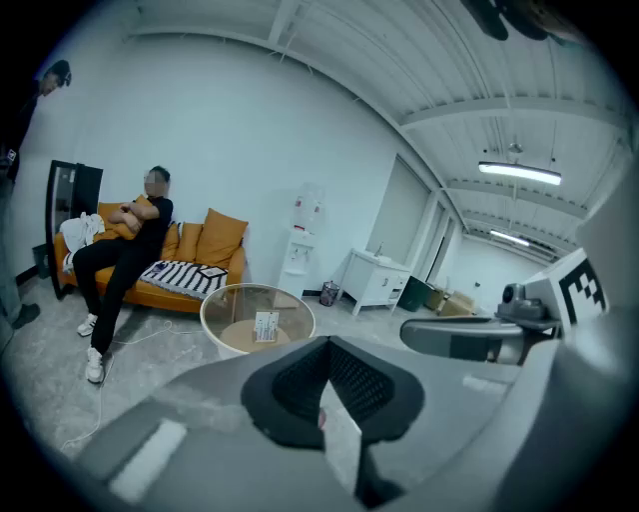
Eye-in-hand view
<question>Which is farther away in this picture, the orange sofa @ (x=215, y=240) or the white cabinet @ (x=378, y=281)?</question>
<answer>the white cabinet</answer>
<question>How far does the surface at (x=269, y=213) lie from the point of view of this shot?</question>
<answer>approximately 4.6 feet</answer>
<question>How far is the surface at (x=358, y=174) from the orange sofa @ (x=215, y=240)?</question>
<answer>approximately 5.6 feet</answer>
